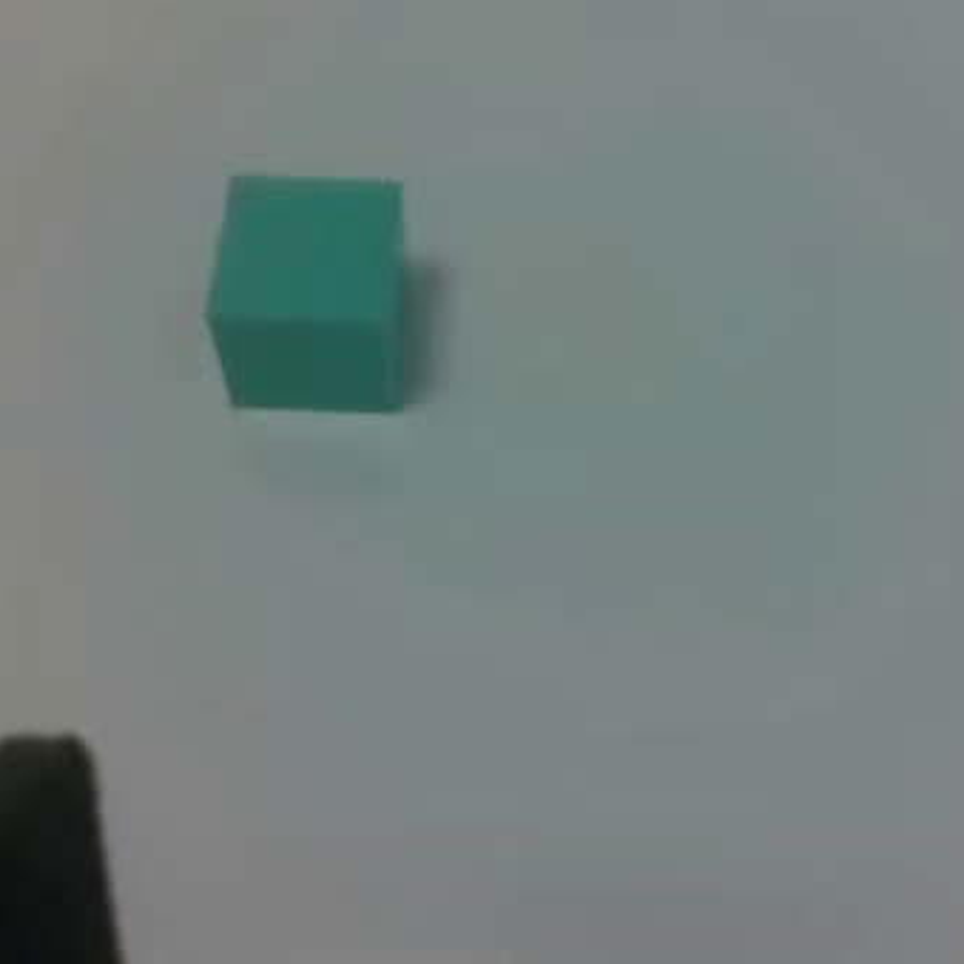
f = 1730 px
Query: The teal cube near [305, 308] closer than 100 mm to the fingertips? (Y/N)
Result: N
